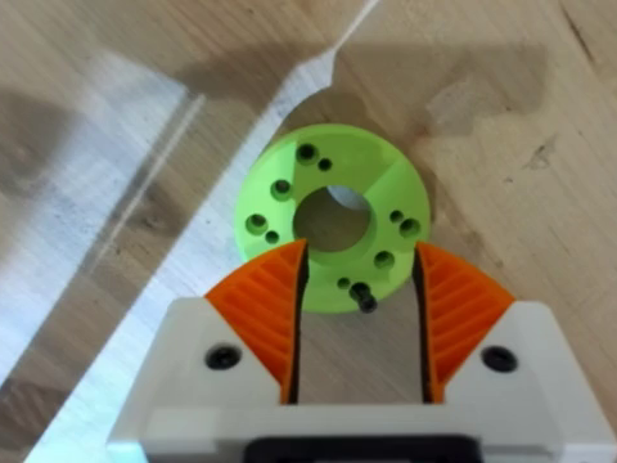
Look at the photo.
The z-distance from the camera to the lime-green dish at (332, 220) is 23 centimetres.
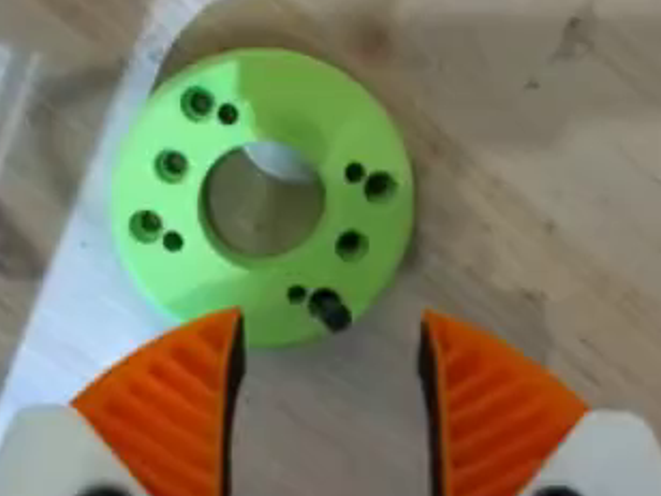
The z-distance from the camera to the lime-green round dish at (265, 198) is 25 centimetres.
